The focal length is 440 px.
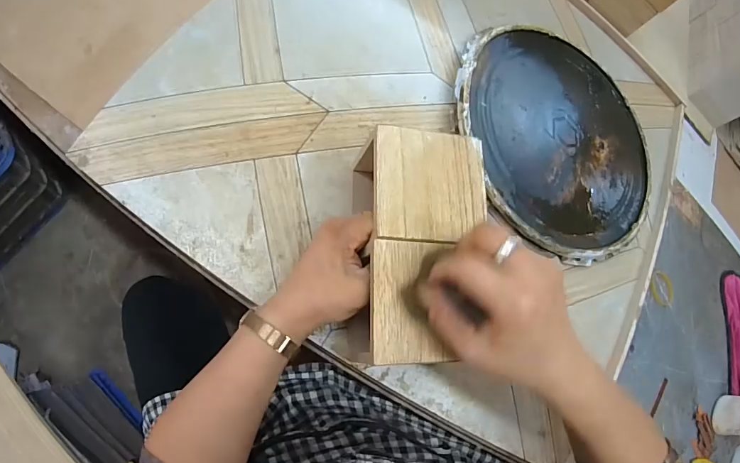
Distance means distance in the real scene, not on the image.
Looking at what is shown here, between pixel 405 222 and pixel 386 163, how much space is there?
4.5 centimetres

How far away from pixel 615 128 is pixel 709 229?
25.7 cm

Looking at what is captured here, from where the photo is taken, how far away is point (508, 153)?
1.444ft

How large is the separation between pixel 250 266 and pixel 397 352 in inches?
5.89

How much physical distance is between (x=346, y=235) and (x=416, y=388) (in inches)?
6.53

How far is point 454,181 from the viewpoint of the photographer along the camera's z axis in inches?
12.92

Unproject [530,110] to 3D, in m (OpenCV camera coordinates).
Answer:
(0.183, -0.138, 0.463)

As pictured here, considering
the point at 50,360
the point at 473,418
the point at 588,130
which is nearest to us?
the point at 473,418

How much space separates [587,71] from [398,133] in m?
0.355

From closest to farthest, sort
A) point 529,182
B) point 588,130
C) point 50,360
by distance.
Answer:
point 529,182
point 588,130
point 50,360

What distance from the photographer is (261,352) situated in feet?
0.989

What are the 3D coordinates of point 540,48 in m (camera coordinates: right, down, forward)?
(0.215, -0.233, 0.489)

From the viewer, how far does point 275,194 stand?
37.9 cm

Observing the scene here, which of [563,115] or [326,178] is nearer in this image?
[326,178]

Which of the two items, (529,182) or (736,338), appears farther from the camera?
(736,338)

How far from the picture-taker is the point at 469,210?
0.325 meters

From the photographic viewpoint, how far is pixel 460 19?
1.586 ft

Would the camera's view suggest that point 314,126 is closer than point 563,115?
Yes

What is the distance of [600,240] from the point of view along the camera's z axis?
17.78 inches

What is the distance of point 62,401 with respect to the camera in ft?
1.951

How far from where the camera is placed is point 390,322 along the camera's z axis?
0.292m

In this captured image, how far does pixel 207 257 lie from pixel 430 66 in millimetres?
304

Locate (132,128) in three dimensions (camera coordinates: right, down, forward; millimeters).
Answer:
(-223, -96, 359)
